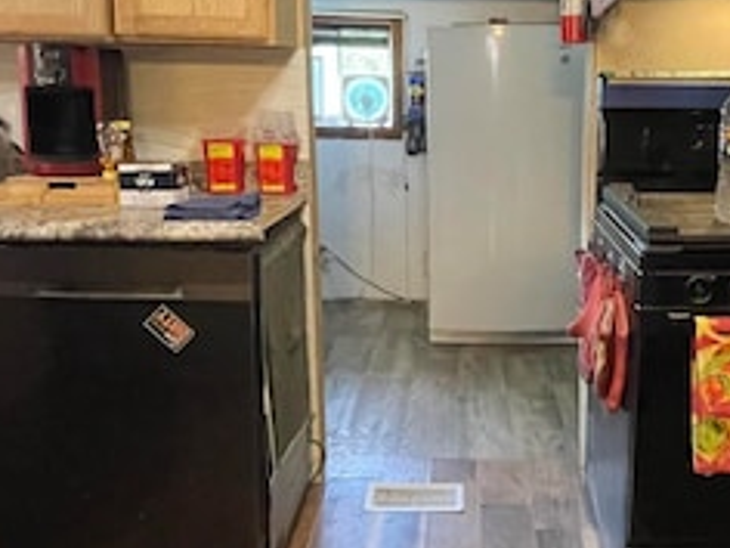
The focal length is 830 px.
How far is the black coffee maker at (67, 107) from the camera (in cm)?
219.1
